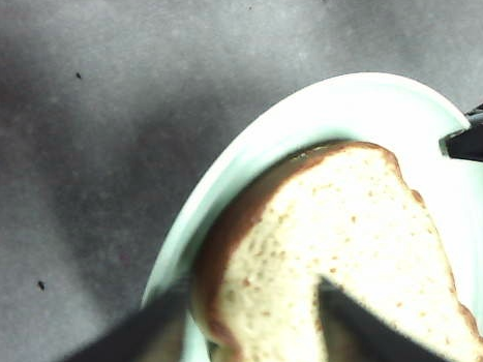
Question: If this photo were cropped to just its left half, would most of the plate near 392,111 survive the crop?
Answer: No.

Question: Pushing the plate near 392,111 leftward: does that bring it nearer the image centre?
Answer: Yes.

